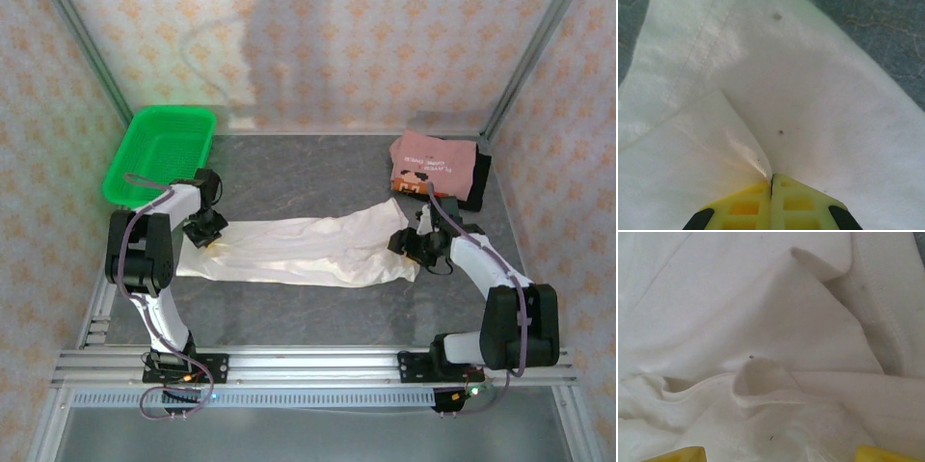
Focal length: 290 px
Prompt: Estimate the distance from the camera to the spot at (891, 281).
Response: 116 millimeters.

Prompt: Quick one: depth of the spot at (692, 291)?
Response: 161 millimeters.

Prompt: What's the difference between how far the spot at (644, 255) is and how far the spot at (918, 266) is from the camera?
Response: 59 millimeters.

Prompt: need distance the spot at (775, 324) to the spot at (692, 291)
Response: 65 millimeters.

